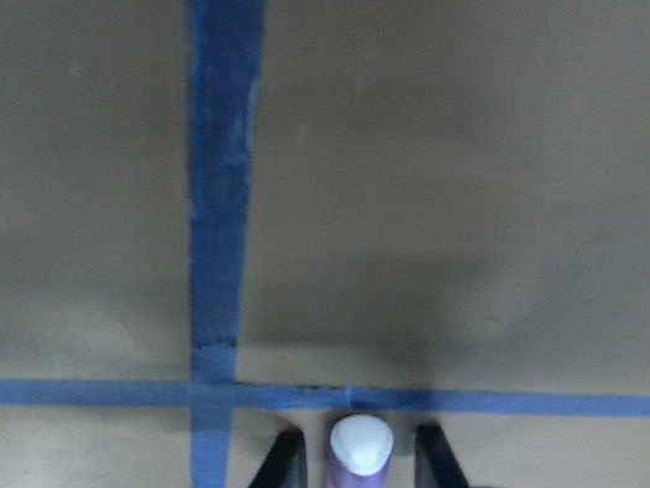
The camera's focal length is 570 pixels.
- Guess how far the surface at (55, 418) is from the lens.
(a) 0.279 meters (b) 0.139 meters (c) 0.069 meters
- (b) 0.139 meters
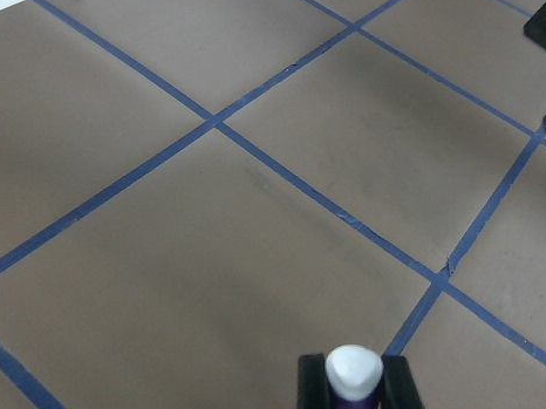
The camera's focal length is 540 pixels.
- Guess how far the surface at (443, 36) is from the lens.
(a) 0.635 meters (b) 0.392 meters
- (a) 0.635 meters
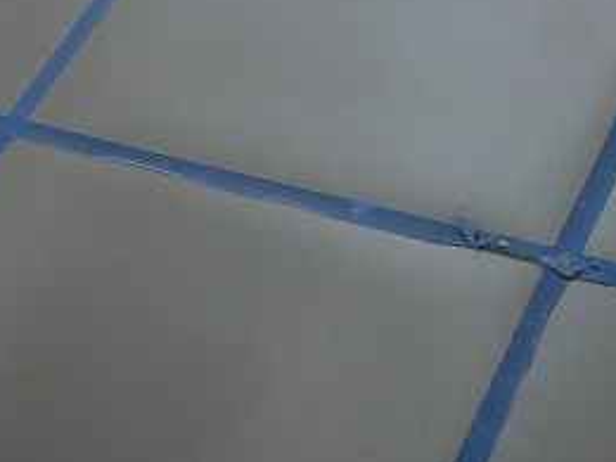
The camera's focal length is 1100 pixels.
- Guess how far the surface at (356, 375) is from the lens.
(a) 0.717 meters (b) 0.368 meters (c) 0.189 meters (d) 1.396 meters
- (b) 0.368 meters
